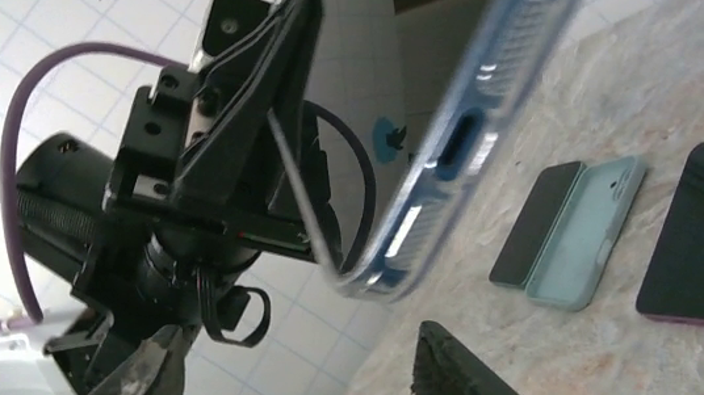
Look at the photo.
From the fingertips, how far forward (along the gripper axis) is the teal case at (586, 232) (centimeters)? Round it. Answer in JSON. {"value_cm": 32}
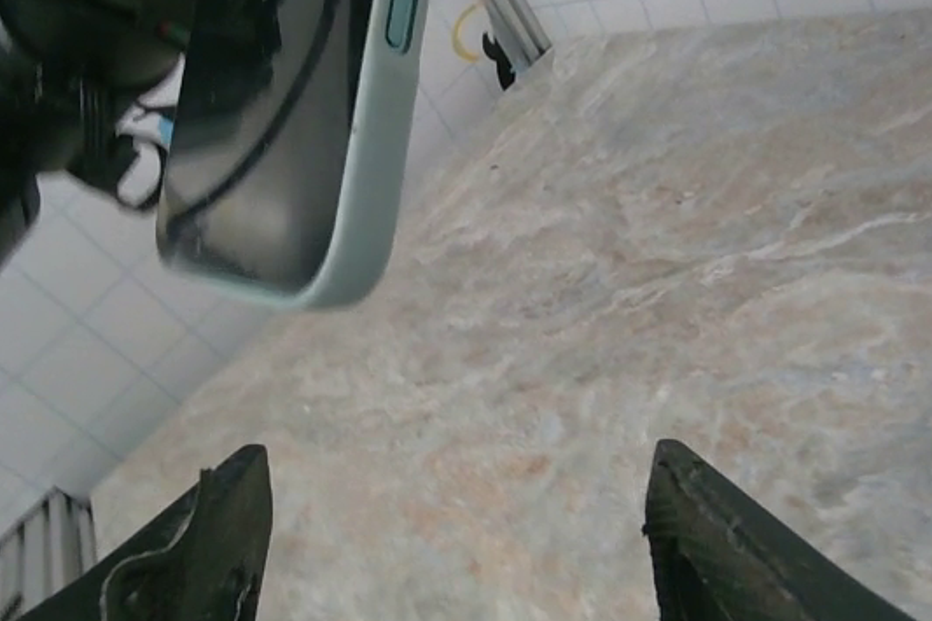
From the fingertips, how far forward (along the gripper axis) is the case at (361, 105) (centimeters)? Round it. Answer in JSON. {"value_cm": 3}
